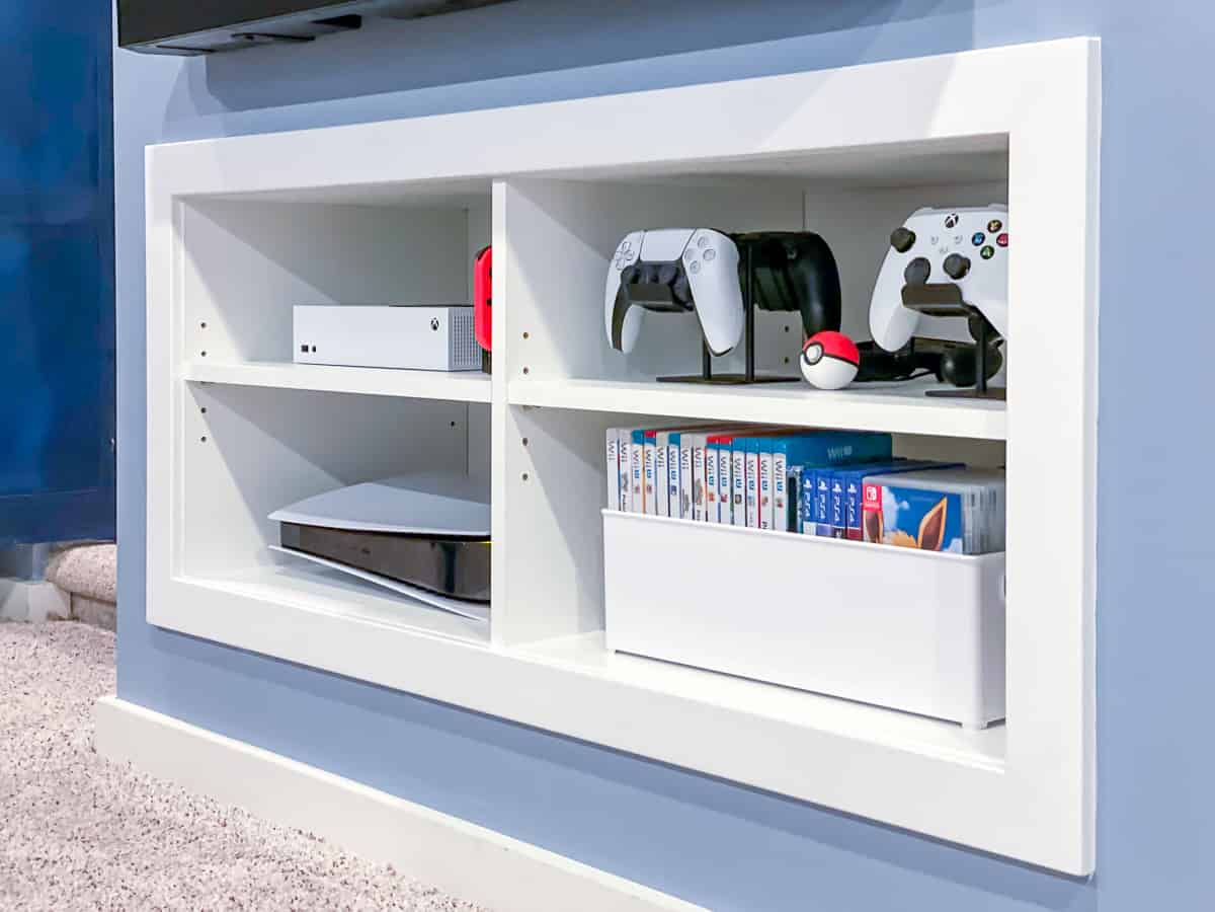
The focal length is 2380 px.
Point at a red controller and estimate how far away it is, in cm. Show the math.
Position in the image: (482, 298)
Edge pixels: (482, 249), (484, 348)
Size in the image = √((484 - 482)² + (348 - 249)²) = 99 px
Actual size ≈ 10.0 cm
Depth = focal length · actual size / size in the image = 2380 · 10.0 / 99 = 240.4 cm
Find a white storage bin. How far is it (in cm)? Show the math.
Position in the image: (812, 612)
Edge pixels: (603, 572), (1001, 652)
Size in the image = √((1001 - 603)² + (652 - 572)²) = 406 px
Actual size ≈ 35.8 cm
Depth = focal length · actual size / size in the image = 2380 · 35.8 / 406 = 209.9 cm
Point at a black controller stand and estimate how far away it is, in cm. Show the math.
Position in the image: (746, 345)
Edge pixels: (722, 384), (751, 248)
Size in the image = √((751 - 722)² + (384 - 248)²) = 139 px
Actual size ≈ 13.2 cm
Depth = focal length · actual size / size in the image = 2380 · 13.2 / 139 = 226.0 cm
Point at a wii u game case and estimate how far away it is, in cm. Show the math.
Position in the image: (751, 481)
Edge pixels: (751, 437), (751, 528)
Size in the image = 528 - 437 = 91 px
Actual size ≈ 8.3 cm
Depth = focal length · actual size / size in the image = 2380 · 8.3 / 91 = 217.1 cm
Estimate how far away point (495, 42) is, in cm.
229.4
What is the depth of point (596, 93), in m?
2.189
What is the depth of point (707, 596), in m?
2.187
